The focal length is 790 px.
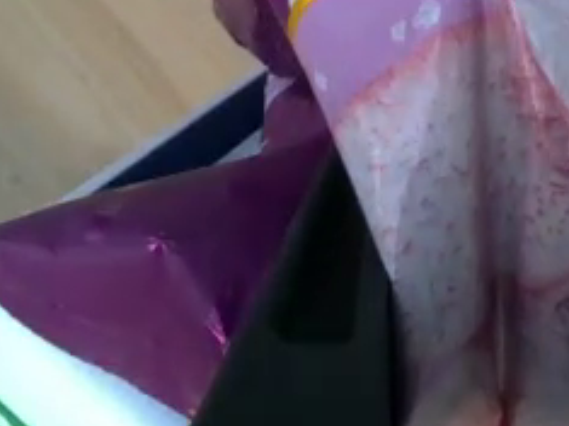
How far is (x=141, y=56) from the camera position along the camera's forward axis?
0.320 m

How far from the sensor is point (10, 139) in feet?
0.878

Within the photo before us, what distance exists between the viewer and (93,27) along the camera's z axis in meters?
0.313

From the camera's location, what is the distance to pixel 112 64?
309 mm

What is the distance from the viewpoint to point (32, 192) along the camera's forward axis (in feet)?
0.859
